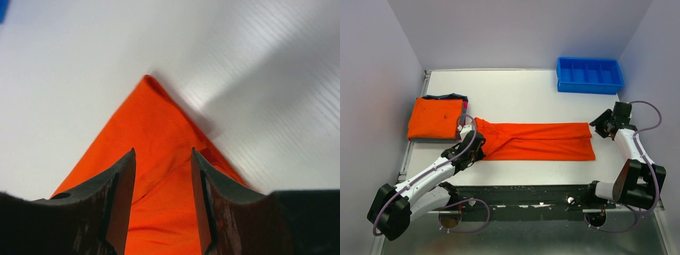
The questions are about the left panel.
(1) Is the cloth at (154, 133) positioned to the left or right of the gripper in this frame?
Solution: left
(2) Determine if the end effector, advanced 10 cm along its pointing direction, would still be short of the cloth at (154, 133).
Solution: no
